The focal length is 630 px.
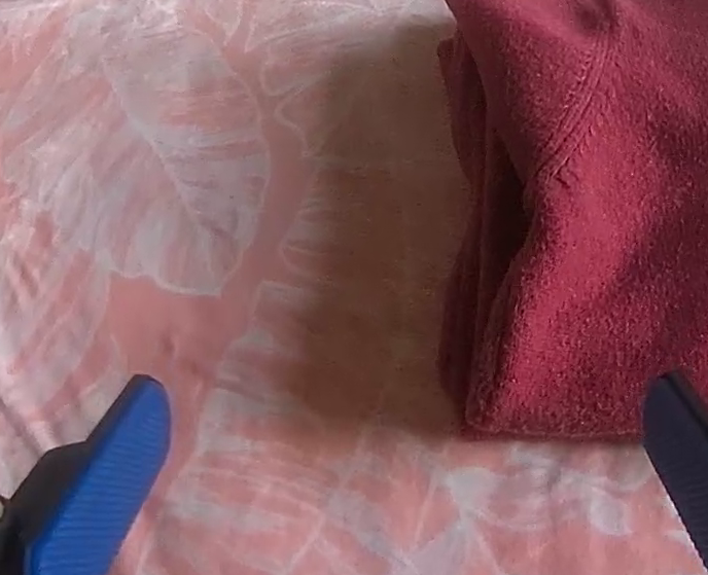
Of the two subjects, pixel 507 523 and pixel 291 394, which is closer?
pixel 507 523

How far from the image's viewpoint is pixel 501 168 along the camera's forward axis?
257 millimetres

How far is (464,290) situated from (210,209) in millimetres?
153

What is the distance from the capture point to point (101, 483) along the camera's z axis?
0.294ft

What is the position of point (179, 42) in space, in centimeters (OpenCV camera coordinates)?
(-13.0, -17.4, 42.1)

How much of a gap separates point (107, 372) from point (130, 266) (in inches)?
2.43

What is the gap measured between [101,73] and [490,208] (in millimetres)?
320

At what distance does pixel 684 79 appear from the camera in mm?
258

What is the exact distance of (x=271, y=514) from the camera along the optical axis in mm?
257

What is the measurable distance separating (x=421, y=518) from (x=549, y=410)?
0.074m

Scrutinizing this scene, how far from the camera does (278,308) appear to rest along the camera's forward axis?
0.306 meters

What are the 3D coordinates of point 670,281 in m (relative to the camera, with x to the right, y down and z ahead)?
(0.127, 0.000, 0.232)

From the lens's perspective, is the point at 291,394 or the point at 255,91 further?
the point at 255,91

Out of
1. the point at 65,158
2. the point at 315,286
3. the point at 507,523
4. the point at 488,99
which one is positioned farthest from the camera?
the point at 65,158

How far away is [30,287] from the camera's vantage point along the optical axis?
334 millimetres

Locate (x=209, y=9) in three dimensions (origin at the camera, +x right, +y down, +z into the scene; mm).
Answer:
(-113, -207, 437)

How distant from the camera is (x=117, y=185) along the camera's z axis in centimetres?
36.1

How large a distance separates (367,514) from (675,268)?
0.162 metres

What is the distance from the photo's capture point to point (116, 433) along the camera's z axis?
0.098 m

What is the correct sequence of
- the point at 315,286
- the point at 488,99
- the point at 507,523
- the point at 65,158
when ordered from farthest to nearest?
the point at 65,158
the point at 315,286
the point at 488,99
the point at 507,523

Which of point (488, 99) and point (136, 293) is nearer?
point (488, 99)

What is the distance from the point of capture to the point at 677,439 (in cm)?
9.5
